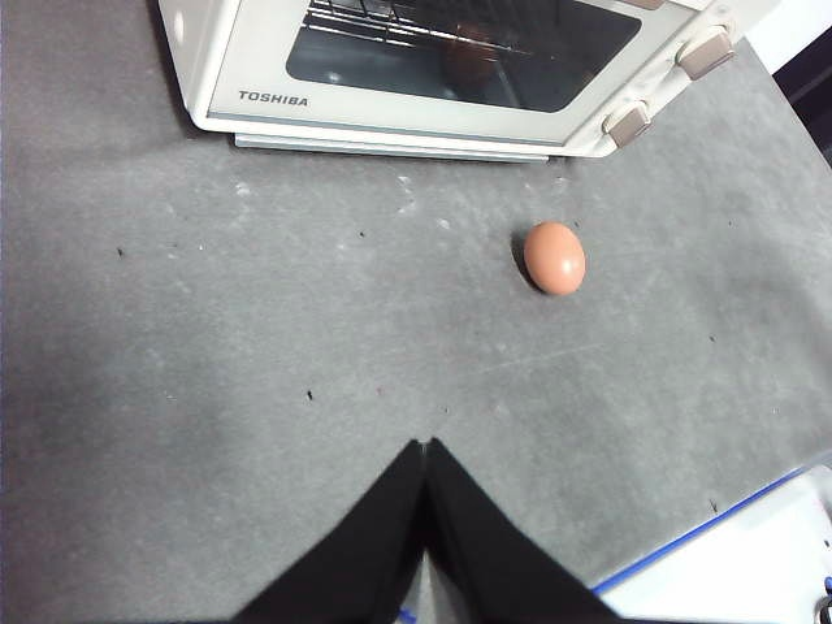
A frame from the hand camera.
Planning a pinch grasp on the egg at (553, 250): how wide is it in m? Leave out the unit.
0.046
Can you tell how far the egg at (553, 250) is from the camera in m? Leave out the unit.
0.445
